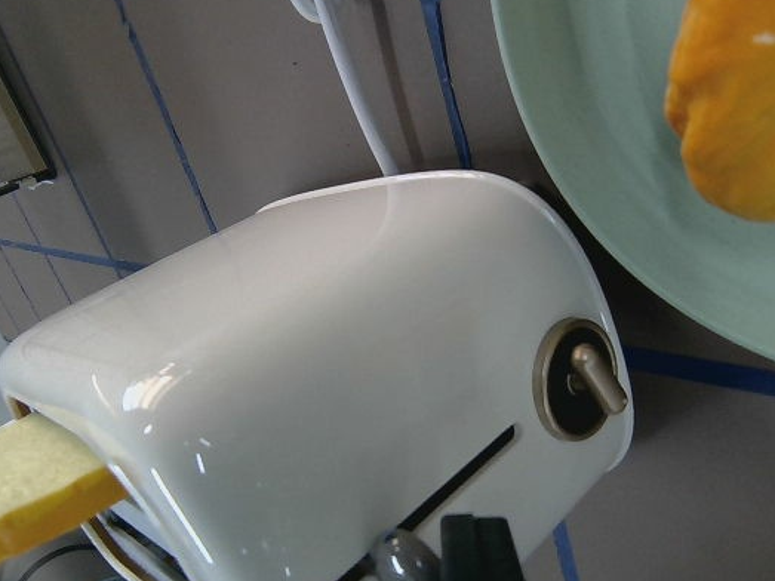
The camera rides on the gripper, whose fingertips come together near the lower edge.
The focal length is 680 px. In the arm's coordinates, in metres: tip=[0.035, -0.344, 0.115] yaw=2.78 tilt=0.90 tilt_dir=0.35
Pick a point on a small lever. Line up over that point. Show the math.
Small lever: at (393, 556)
Where the gripper would land: (701, 331)
Gap right in the picture ≈ -0.016 m
Gap up in the picture ≈ -0.001 m
Picture right, in the arm's axes = (cos(yaw), sin(yaw)) = (cos(2.78), sin(2.78)) = (-0.935, 0.354)
Picture up, in the arm's axes = (-sin(yaw), cos(yaw)) = (-0.354, -0.935)
Move = gap right * picture right + gap up * picture up = -0.016 * (-0.935, 0.354) + (-0.001) * (-0.354, -0.935) = (0.015, -0.005) m
New position = tip + move = (0.035, -0.344) + (0.015, -0.005) = (0.050, -0.349) m
Distance to move = sqrt(0.015^2 + (-0.005)^2) = 0.016 m
Lined up already (within 0.02 m)? 0.016 < 0.02, so yes
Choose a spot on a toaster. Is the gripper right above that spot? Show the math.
Toaster: at (316, 383)
Where the gripper would land: (701, 331)
Gap right in the picture ≈ -0.051 m
Gap up in the picture ≈ 0.027 m, after correcting for the viewing angle (in raw pixels, the point is below the landing spot)
Picture right, in the arm's axes = (cos(yaw), sin(yaw)) = (cos(2.78), sin(2.78)) = (-0.935, 0.354)
Picture up, in the arm's axes = (-sin(yaw), cos(yaw)) = (-0.354, -0.935)
Move = gap right * picture right + gap up * picture up = -0.051 * (-0.935, 0.354) + 0.027 * (-0.354, -0.935) = (0.038, -0.043) m
New position = tip + move = (0.035, -0.344) + (0.038, -0.043) = (0.073, -0.387) m
Distance to move = sqrt(0.038^2 + (-0.043)^2) = 0.057 m
Lined up (within 0.02 m)? 0.057 >= 0.02, so no
